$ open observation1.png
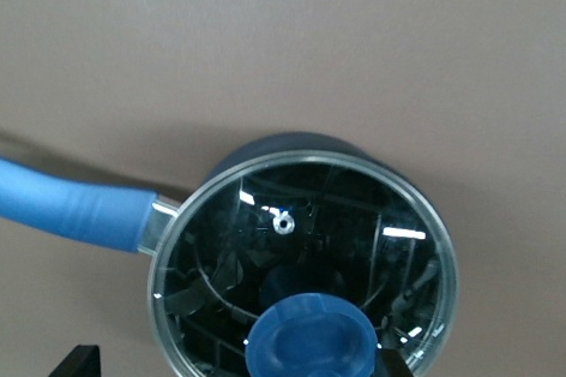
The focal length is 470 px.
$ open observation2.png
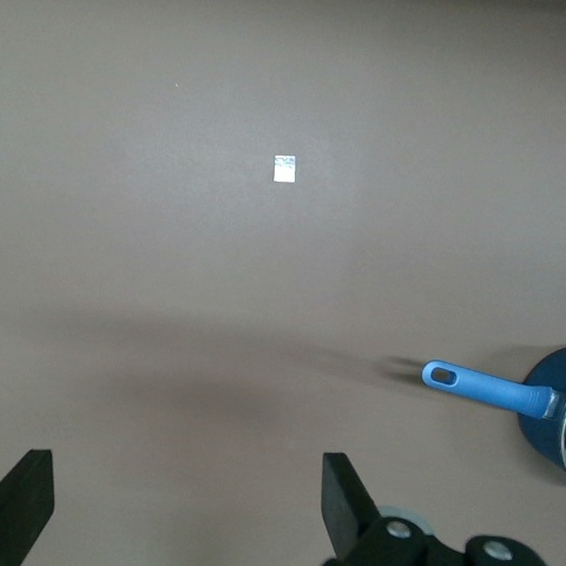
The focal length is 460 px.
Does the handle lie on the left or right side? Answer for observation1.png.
left
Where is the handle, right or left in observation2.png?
right
